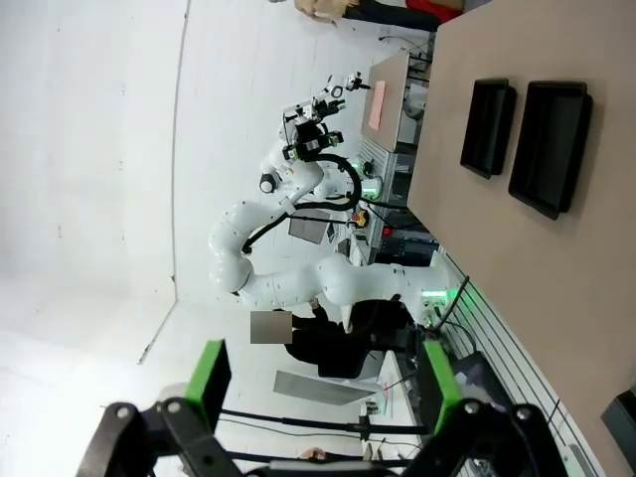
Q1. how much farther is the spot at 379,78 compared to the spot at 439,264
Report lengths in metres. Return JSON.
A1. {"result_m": 1.23}

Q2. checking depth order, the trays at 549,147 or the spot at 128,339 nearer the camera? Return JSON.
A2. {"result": "trays at 549,147"}

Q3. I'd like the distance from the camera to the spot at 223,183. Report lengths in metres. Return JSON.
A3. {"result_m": 3.50}

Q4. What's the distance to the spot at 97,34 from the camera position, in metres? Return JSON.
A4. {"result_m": 2.68}

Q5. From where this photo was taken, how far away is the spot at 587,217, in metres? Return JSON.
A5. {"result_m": 0.36}

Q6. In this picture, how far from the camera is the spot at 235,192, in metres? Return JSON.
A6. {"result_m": 3.55}

